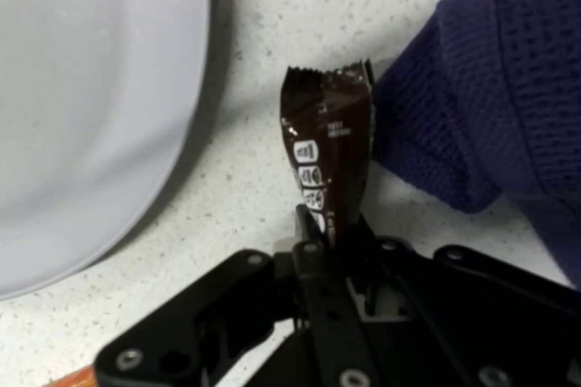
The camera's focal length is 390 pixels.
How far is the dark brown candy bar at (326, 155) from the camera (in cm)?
12.5
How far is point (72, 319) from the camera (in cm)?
20.4
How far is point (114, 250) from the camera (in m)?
0.188
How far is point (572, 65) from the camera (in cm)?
10.9
